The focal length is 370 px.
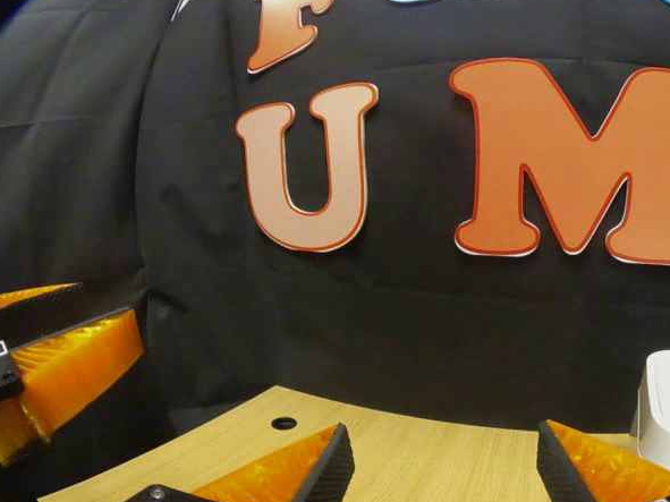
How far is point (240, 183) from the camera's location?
700 mm

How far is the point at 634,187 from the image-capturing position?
32.1 cm

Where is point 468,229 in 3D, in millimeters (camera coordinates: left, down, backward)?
(-175, -34, -459)

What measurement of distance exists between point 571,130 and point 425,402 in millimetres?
572

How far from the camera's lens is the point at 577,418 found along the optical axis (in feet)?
1.451

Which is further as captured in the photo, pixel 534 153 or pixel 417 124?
pixel 417 124

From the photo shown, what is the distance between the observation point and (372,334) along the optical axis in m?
0.620

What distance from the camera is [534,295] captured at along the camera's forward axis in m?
0.435

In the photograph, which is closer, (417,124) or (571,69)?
(571,69)

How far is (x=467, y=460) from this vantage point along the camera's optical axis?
48.2cm

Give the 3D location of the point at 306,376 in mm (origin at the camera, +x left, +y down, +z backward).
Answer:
(75, 309, -765)

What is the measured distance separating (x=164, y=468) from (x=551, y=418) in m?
0.674

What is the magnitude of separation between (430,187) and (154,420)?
34.70 inches

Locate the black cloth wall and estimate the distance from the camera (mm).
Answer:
(437, 311), 531 mm

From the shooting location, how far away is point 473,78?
1.290 feet

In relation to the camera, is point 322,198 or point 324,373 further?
point 324,373

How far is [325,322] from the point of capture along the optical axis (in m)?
0.674

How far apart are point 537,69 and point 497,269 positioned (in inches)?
12.17
